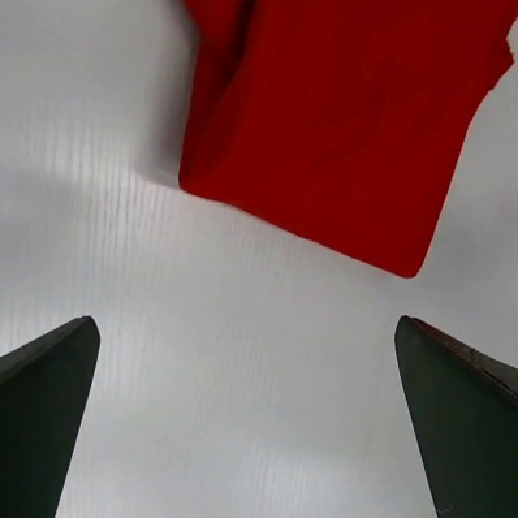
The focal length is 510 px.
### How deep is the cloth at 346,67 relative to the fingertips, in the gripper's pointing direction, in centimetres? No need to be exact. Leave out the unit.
17

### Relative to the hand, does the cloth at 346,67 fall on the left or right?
right

